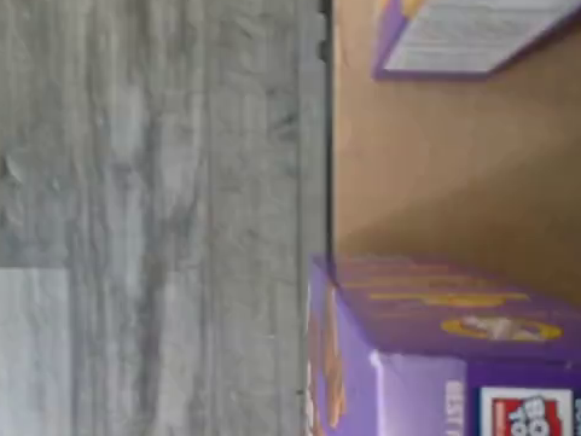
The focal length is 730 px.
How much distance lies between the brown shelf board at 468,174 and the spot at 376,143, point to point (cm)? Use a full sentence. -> Between the brown shelf board at 468,174 and the spot at 376,143, the distance is 4.1cm.
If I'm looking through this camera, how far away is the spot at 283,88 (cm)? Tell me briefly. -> The depth of the spot at 283,88 is 38.2cm.
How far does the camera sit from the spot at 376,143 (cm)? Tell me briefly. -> The spot at 376,143 appears at a camera distance of 31.3cm.
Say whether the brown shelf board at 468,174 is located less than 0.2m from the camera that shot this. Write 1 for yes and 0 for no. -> 0
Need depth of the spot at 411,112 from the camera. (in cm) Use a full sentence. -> In camera coordinates, the spot at 411,112 has a depth of 31.2cm.
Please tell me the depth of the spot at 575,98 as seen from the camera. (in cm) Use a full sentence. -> The spot at 575,98 has a depth from the camera of 31.0cm.
